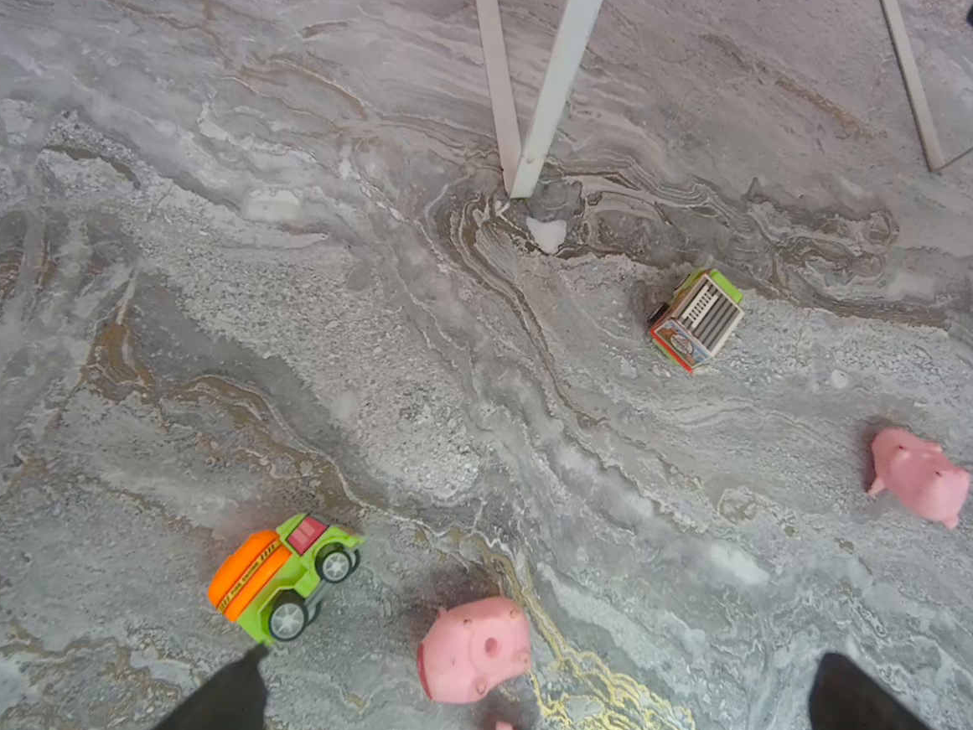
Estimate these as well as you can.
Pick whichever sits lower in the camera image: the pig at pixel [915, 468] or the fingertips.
The fingertips.
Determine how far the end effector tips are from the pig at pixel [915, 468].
Approximately 25.9 cm.
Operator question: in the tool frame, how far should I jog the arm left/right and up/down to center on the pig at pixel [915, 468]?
Right by 18.5 cm, down by 8.0 cm.
